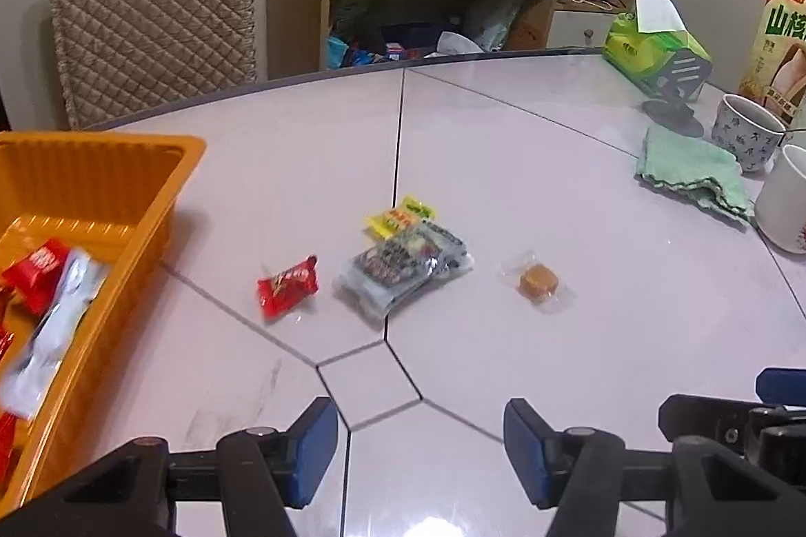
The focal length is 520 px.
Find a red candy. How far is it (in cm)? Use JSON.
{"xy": [289, 286], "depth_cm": 30.0}
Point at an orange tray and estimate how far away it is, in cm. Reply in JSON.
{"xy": [89, 157], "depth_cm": 30.5}
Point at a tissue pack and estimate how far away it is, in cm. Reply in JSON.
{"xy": [653, 47], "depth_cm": 59.0}
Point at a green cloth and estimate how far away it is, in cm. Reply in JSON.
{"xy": [694, 170], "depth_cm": 44.6}
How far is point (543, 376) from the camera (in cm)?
29.8
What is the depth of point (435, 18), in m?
1.358
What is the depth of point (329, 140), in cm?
44.3
